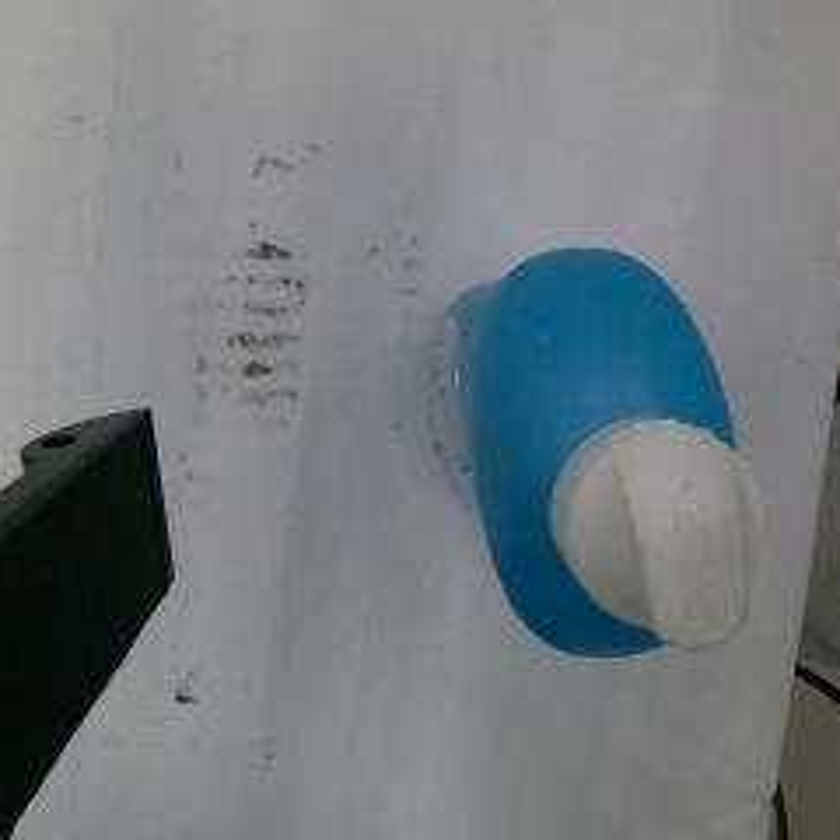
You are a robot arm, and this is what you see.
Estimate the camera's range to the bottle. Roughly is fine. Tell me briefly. Maybe 5 inches.
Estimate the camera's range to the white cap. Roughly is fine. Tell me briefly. Maybe 4 inches.
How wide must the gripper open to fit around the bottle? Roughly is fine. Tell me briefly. Best guess: 2 inches.
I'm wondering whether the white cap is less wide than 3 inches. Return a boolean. true
